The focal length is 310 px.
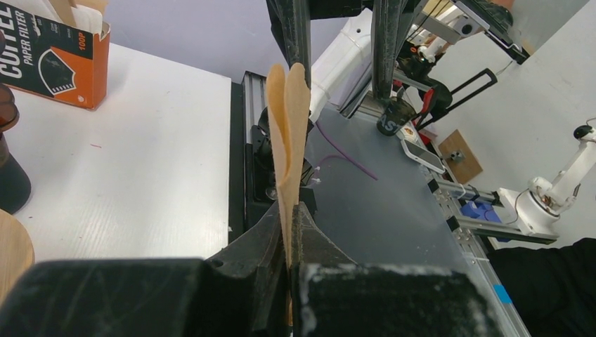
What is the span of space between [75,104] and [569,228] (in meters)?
2.303

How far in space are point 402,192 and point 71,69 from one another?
2.303 ft

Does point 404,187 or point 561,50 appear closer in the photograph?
point 404,187

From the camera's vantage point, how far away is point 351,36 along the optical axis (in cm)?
47.6

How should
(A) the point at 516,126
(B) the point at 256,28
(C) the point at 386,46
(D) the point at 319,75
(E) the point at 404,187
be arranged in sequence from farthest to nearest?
(A) the point at 516,126
(E) the point at 404,187
(B) the point at 256,28
(D) the point at 319,75
(C) the point at 386,46

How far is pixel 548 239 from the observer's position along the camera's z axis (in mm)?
861

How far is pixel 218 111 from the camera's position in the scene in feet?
2.150

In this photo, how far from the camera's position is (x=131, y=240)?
0.407 meters

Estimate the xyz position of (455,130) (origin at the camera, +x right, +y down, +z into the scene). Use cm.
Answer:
(132.3, -35.3, 261.1)

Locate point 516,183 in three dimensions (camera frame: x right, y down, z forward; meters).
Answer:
(1.488, 0.081, 2.091)

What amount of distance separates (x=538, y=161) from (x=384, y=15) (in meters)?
2.403

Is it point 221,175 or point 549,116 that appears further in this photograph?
point 549,116

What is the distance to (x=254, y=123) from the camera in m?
0.680

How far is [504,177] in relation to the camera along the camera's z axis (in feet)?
7.110

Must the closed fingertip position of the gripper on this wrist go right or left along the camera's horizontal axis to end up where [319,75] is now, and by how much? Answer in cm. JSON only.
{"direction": "right", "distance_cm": 3.3}

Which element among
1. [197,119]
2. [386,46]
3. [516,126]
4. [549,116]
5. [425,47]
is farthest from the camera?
[516,126]

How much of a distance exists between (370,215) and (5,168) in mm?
575

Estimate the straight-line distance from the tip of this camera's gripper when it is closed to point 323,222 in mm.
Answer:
437

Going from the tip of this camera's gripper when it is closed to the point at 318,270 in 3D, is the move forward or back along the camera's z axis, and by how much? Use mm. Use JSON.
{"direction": "back", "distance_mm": 116}

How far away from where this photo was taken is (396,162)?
83.7 centimetres

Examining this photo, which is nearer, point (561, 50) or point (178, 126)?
point (178, 126)

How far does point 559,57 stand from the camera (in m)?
2.008

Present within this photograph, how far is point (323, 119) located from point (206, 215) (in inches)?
17.72

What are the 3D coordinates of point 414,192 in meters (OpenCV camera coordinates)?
(0.288, 0.052, 0.782)

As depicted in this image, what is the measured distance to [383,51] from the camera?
0.146m

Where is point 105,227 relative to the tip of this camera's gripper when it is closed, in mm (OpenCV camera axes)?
(-257, 58, 253)

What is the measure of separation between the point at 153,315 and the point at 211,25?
0.774m
